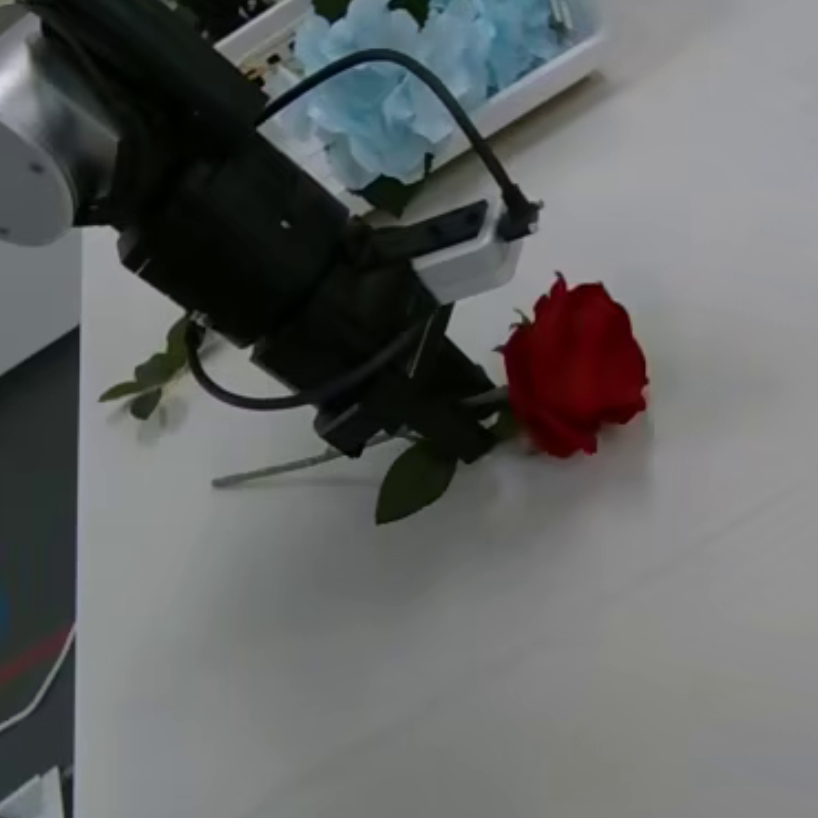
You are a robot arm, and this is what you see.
Q: What's the grasp width for the red rose (mm)?
A: 74 mm
Q: How far is the red rose from where the picture was taken (mm)?
A: 430 mm
